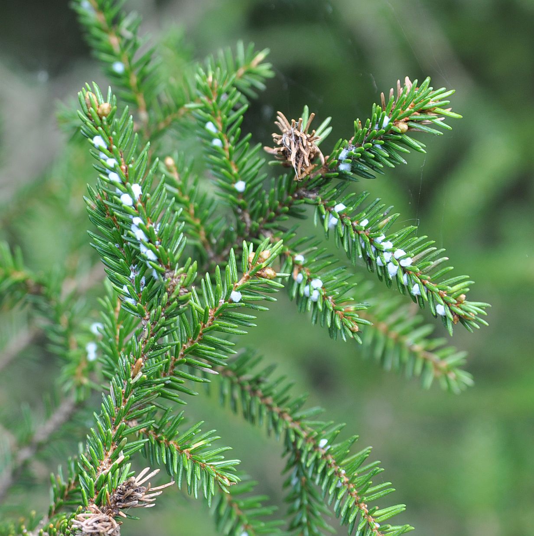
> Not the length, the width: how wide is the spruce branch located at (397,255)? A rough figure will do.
2 cm
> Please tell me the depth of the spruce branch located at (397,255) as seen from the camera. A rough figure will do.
23 cm
